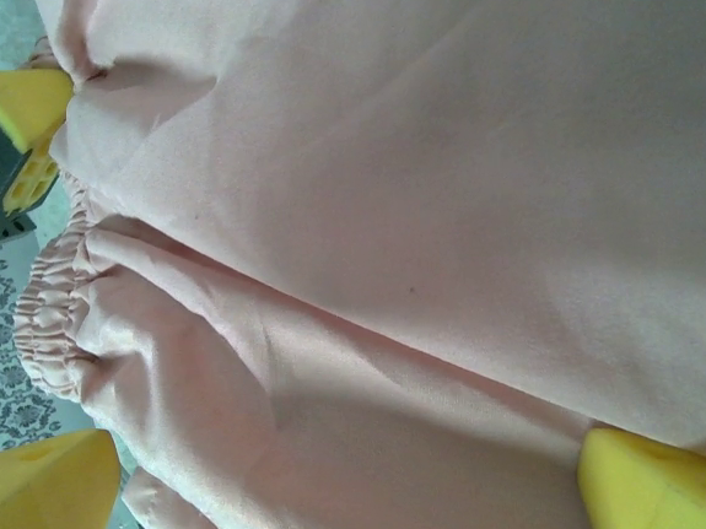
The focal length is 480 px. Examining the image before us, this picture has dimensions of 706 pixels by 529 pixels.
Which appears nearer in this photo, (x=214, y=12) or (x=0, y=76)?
(x=214, y=12)

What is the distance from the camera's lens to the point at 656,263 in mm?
78

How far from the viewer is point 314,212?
4.64 inches

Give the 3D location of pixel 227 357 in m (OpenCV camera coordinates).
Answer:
(-0.037, 0.027, 0.142)

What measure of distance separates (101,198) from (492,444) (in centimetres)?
15.5

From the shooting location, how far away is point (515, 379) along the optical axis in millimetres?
94

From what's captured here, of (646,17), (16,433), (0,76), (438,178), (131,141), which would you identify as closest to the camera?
(646,17)

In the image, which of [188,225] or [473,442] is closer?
[473,442]

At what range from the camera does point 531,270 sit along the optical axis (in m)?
0.092

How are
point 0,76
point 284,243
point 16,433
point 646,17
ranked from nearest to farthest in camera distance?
point 646,17 → point 284,243 → point 0,76 → point 16,433

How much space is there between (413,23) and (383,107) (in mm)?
17

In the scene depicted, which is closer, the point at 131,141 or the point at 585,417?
the point at 585,417

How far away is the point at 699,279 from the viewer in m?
0.075

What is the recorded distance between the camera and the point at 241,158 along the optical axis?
0.127 meters

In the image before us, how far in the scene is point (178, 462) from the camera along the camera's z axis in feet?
0.435

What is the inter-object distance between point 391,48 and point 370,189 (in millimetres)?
30

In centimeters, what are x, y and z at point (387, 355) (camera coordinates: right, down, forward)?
(0.8, 2.1, 11.3)

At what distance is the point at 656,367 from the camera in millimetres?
80

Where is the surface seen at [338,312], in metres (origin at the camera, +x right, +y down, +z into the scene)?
(-0.004, 0.012, 0.117)

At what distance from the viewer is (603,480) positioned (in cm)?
8.8

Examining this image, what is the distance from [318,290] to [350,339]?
0.047 feet

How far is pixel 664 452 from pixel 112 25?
0.191m

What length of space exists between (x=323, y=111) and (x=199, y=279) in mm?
65
